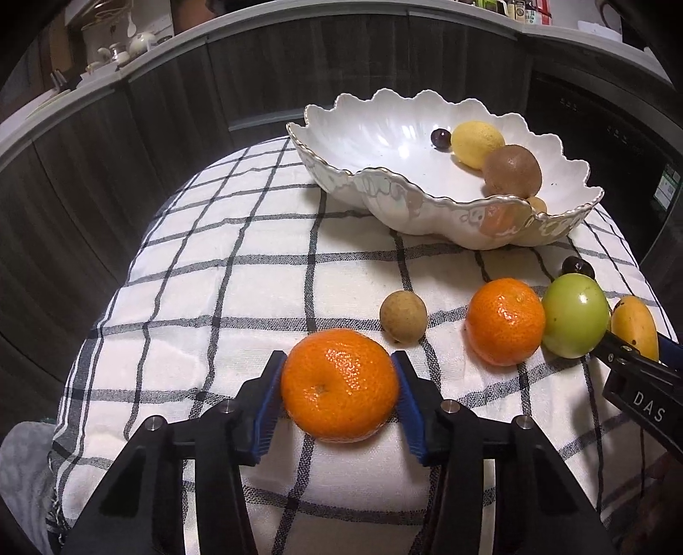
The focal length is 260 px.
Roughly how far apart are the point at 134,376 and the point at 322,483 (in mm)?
135

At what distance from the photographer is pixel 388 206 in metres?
0.14

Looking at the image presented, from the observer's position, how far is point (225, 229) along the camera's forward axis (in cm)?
21.2

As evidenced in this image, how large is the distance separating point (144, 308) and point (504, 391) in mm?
247

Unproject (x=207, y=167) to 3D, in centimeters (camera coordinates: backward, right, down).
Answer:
(-31.7, -19.0, -17.8)

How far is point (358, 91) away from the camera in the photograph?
2.031 feet

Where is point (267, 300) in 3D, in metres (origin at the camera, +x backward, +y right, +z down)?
(-0.161, -0.044, 0.006)

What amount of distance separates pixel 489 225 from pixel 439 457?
11.2 cm

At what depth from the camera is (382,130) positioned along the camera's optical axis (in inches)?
10.82

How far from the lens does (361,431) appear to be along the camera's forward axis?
0.285 feet

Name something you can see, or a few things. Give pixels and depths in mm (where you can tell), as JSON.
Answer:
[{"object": "checked cloth", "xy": [239, 281], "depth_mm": 172}, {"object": "dark cherry", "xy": [440, 138], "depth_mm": 255}, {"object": "small tan fruit", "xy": [535, 204]}, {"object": "bowl", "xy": [376, 141], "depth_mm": 272}]

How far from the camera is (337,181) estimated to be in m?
0.15

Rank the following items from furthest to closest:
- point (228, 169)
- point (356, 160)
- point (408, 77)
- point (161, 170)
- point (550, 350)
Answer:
point (161, 170), point (408, 77), point (228, 169), point (356, 160), point (550, 350)

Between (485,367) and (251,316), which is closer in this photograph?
(485,367)

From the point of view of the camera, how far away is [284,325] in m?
0.15

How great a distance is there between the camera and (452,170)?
0.783 ft

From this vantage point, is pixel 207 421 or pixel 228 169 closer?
pixel 207 421
